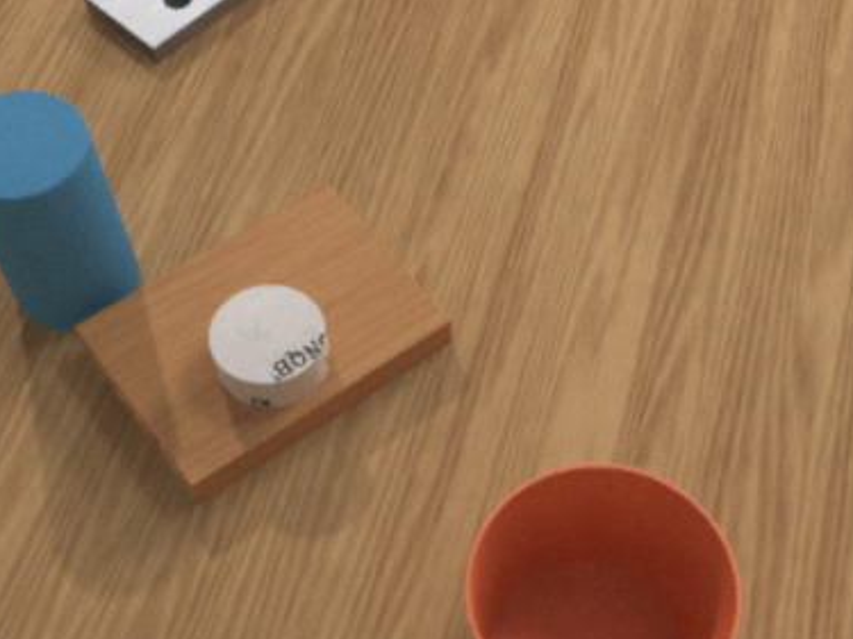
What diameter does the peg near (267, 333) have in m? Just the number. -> 0.042
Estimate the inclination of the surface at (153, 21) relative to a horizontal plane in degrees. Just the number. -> 0
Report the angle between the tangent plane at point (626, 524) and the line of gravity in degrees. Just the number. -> 6
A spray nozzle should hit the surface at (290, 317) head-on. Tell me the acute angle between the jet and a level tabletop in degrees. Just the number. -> 90
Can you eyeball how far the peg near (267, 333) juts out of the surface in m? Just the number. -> 0.018
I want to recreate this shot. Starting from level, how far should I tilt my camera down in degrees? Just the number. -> 58
